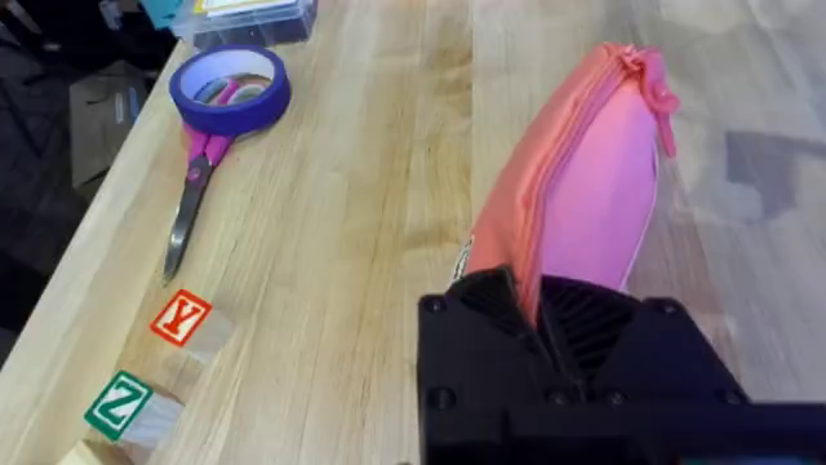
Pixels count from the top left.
Any idea how wide the blue tape roll is? Reply in plain English.
The span of the blue tape roll from edge to edge is 0.092m.
How long is the block located at column 194, row 327 from one end to the other? Reply in plain English.
The longest visible dimension of the block located at column 194, row 327 is 0.041m.
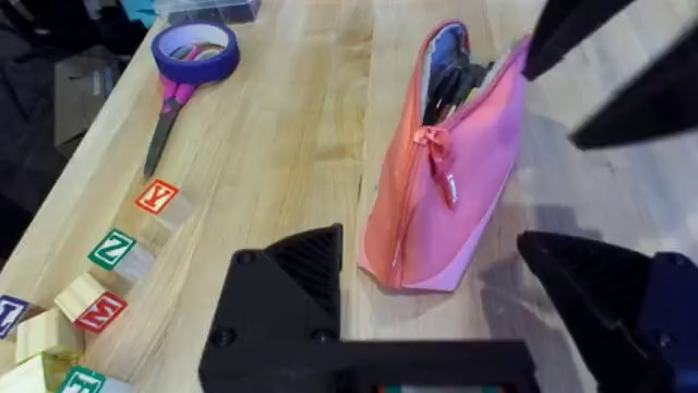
Any idea how wide the purple tape roll is? Reply in plain English.
The span of the purple tape roll from edge to edge is 0.092m.
